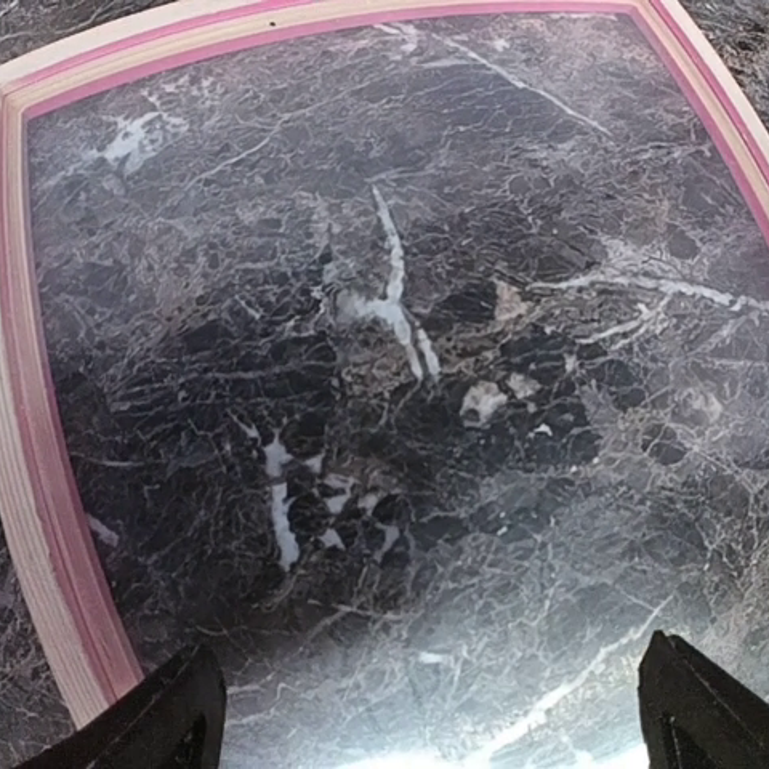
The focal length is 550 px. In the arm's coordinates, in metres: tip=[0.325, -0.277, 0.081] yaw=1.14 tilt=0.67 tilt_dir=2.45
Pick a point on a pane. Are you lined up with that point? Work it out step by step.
Pane: at (418, 300)
Going straight down, the gripper lands at: (388, 616)
Offset right in the picture ≈ 0.010 m
Offset up in the picture ≈ 0.099 m
Picture right, in the arm's axes = (cos(yaw), sin(yaw)) = (cos(1.14), sin(1.14)) = (0.418, 0.909)
Picture up, in the arm's axes = (-sin(yaw), cos(yaw)) = (-0.909, 0.418)
Move = offset right × picture right + offset up × picture up = 0.010 × (0.418, 0.909) + 0.099 × (-0.909, 0.418) = (-0.086, 0.050) m
Goal = tip + move = (0.325, -0.277) + (-0.086, 0.050) = (0.239, -0.227) m
Length of the move = √((-0.086)² + 0.050²) = 0.099 m
Lined up (within 0.02 m)? 0.099 ≥ 0.02, so no
